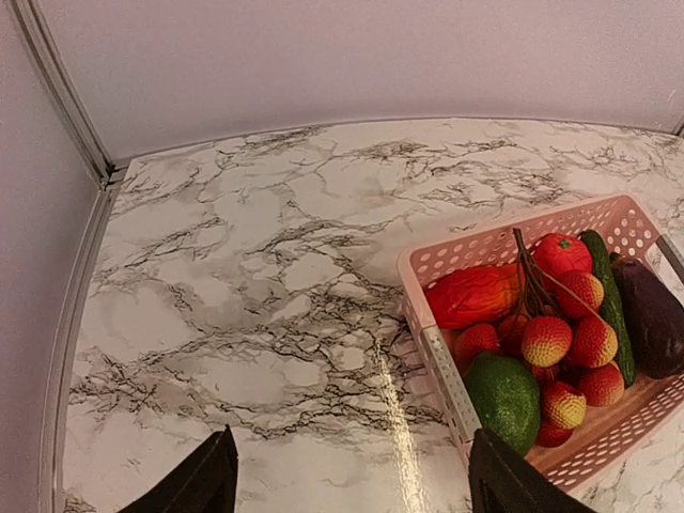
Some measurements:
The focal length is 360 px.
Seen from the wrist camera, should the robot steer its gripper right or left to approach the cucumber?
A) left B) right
B) right
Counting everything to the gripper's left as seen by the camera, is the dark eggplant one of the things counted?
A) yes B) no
B) no
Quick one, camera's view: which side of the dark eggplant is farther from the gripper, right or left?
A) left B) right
B) right
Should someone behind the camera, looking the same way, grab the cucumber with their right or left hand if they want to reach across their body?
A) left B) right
A) left
